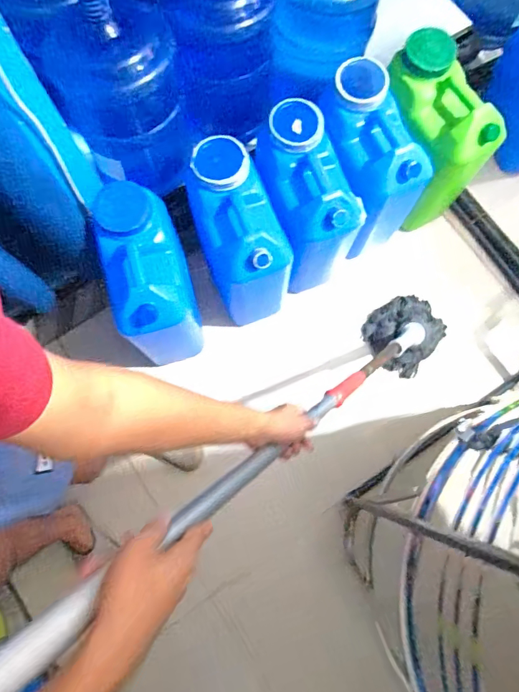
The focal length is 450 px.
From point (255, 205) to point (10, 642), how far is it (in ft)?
2.784

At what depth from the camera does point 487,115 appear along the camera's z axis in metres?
0.962

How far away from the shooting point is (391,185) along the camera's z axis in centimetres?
99.3

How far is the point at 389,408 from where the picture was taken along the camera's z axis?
3.982 feet

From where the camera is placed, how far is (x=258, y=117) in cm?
109.9

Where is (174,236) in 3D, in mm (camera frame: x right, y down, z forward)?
(-187, -240, 981)

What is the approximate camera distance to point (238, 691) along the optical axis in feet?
3.963

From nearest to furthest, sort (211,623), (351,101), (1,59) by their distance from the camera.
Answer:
(1,59)
(351,101)
(211,623)

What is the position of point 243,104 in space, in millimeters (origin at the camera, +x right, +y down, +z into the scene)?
(-37, -565, 1048)

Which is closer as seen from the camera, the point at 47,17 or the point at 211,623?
the point at 47,17

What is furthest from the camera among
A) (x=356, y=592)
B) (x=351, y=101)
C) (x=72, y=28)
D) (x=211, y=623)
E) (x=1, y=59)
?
(x=211, y=623)

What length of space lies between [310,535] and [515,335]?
78.1 cm

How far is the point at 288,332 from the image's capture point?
4.148ft

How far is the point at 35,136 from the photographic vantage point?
81.4cm

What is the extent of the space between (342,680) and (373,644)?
12.9 centimetres

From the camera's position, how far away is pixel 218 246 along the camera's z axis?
0.965 metres

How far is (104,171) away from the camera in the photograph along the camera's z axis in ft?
3.426

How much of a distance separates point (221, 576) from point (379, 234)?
3.270 feet

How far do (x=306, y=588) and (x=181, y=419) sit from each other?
979 mm

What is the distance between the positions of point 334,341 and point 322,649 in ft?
2.646

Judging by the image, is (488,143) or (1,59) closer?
(1,59)

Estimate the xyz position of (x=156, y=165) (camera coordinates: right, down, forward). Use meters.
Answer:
(-0.234, -0.410, 1.017)

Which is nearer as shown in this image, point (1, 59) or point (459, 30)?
point (1, 59)
